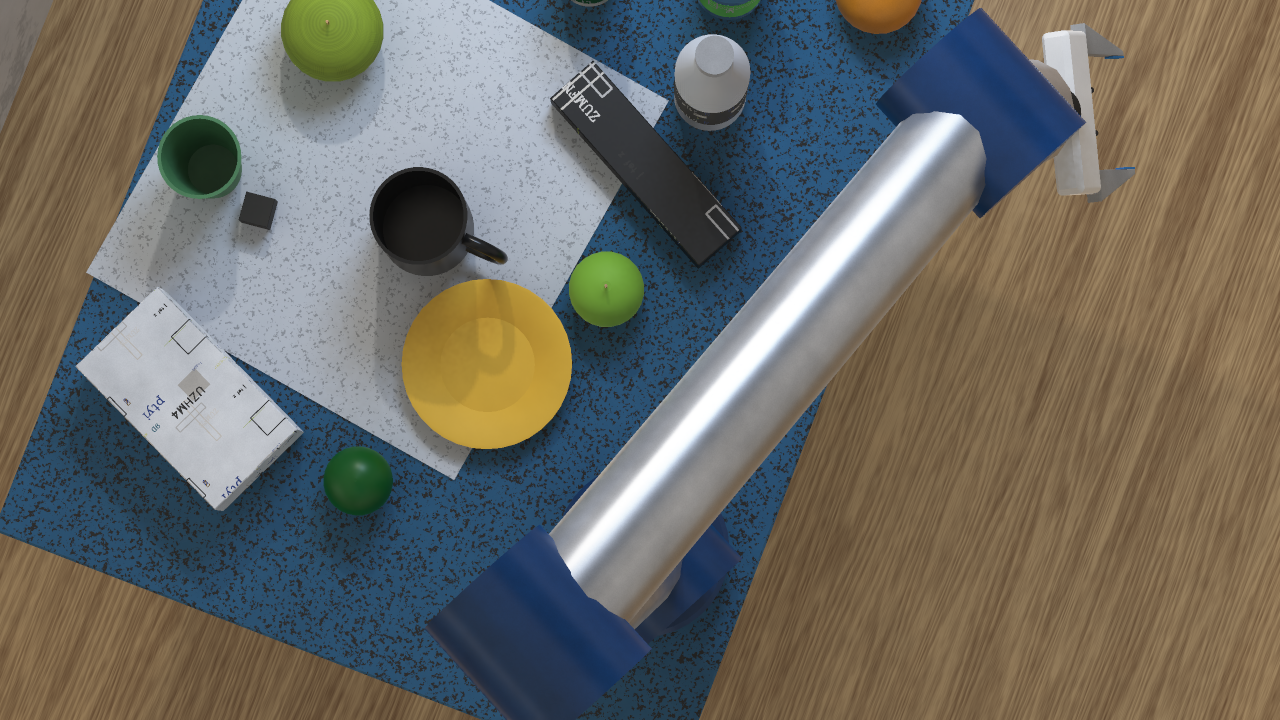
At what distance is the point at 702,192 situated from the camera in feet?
9.714

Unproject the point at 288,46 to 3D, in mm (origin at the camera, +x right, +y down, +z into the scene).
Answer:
(-287, -256, 2947)

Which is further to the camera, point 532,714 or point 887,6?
point 887,6

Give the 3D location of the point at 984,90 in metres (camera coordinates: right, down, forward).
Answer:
(0.255, -0.199, 2.670)

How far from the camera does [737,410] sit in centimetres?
256.2

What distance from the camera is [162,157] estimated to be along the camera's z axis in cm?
291.0

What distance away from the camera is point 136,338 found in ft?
9.615

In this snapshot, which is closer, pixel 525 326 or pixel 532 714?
pixel 532 714

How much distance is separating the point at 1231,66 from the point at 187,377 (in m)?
1.329

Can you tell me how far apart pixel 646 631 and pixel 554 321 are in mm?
289

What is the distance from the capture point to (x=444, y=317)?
2979 millimetres

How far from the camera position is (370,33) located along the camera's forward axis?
2941 mm

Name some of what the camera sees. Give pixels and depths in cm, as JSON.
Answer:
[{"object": "box", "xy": [189, 399], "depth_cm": 292.8}, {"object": "bottle", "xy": [711, 82], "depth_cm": 281.4}]

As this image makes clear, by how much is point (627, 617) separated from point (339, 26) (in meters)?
0.648

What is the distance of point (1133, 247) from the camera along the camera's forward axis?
3752mm

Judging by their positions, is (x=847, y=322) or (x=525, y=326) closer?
(x=847, y=322)

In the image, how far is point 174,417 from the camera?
2927mm

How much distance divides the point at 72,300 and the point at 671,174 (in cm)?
100.7
